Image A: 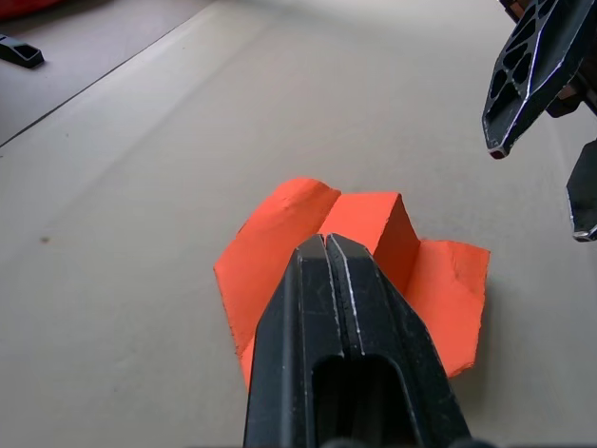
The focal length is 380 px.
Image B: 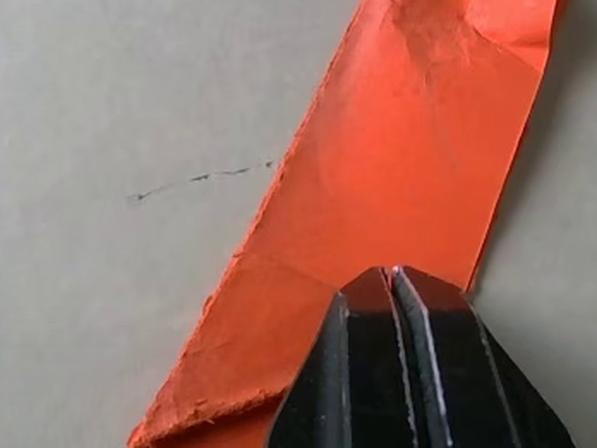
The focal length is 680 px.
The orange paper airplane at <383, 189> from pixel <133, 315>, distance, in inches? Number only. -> 1.8
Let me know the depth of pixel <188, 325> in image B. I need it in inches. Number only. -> 4.2
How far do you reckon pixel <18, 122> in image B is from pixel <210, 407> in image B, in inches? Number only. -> 2.7
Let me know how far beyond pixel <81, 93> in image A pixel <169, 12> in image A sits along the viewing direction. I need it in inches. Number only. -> 3.5
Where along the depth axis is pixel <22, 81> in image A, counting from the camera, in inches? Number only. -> 9.6
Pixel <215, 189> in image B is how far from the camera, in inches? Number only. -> 4.6
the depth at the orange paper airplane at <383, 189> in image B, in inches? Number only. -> 4.4
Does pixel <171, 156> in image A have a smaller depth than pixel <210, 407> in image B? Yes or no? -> No
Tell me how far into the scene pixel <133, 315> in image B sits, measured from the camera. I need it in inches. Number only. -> 4.3
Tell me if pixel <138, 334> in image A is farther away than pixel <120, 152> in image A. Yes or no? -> No
